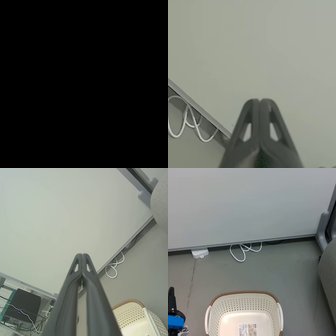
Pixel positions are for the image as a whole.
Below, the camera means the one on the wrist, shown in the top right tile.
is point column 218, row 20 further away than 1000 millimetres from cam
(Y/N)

N

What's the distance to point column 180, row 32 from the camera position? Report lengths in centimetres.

69.1 centimetres from the camera.

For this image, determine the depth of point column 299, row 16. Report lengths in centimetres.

Looks like 63.3 centimetres.

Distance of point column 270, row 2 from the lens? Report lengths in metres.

The depth is 0.625 metres.

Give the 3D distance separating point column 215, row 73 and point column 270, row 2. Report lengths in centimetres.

Around 25.2 centimetres, point to point.

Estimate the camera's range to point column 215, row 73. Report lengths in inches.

Around 29.3 inches.

